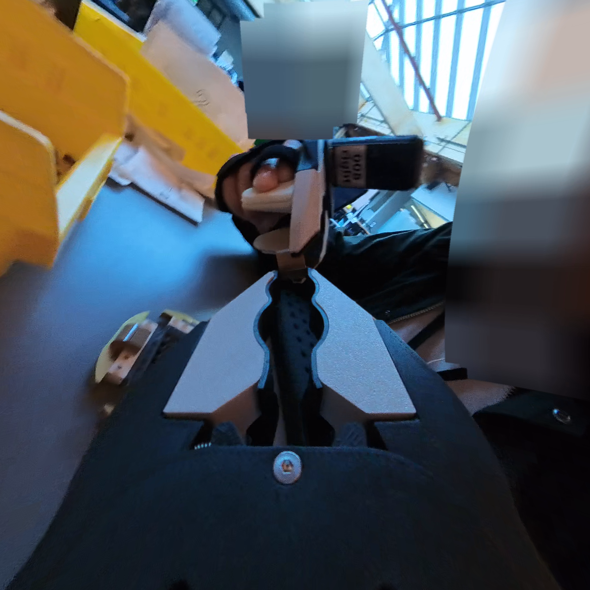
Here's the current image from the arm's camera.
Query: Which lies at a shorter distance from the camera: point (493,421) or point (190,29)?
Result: Point (493,421) is closer to the camera.
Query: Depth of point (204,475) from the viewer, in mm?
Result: The camera is 49 mm from point (204,475).
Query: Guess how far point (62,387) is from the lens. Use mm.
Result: I'd say 133 mm.
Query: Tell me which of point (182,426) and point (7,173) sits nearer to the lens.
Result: Point (182,426) is closest.
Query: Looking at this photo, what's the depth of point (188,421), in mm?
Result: Roughly 63 mm.
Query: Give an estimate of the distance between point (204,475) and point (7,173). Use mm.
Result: roughly 145 mm
